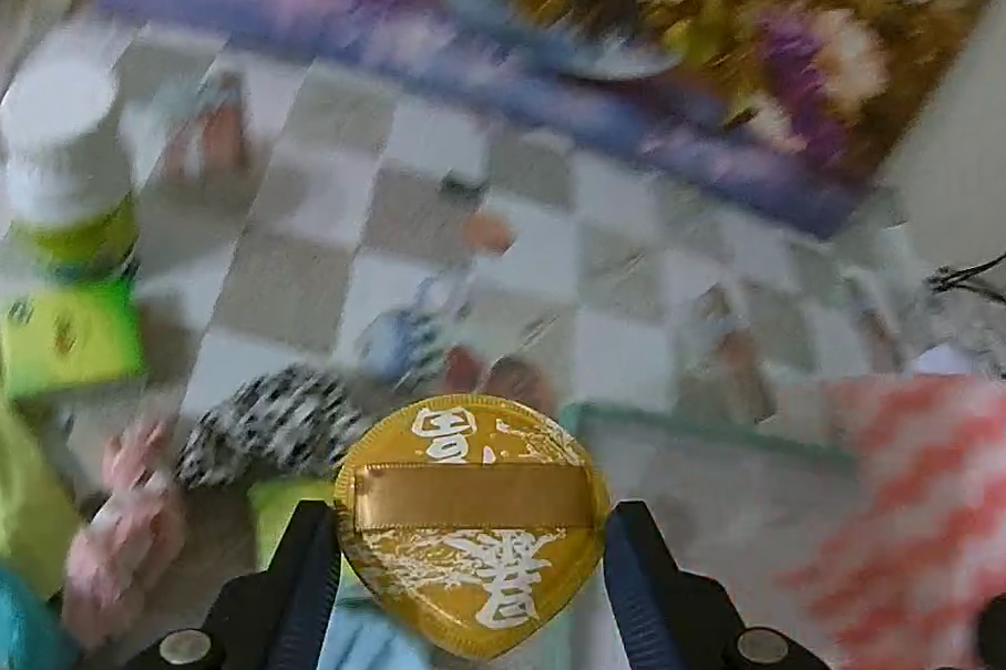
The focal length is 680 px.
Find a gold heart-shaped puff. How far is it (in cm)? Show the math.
Location: (471, 526)
Edges: (371, 596), (571, 436)
Size in the image = √((571 - 371)² + (596 - 436)²) = 256 px
Actual size ≈ 5.0 cm
Distance = focal length × actual size / size in the image = 680 × 5.0 / 256 = 13.3 cm
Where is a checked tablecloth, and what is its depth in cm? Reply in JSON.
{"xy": [360, 205], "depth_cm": 36.7}
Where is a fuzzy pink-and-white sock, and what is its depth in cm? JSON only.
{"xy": [969, 515], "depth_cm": 12.4}
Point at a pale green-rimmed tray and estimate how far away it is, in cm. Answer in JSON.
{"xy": [693, 437], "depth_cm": 33.9}
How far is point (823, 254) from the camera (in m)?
0.502
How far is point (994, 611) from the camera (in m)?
0.113
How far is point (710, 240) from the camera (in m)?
0.451
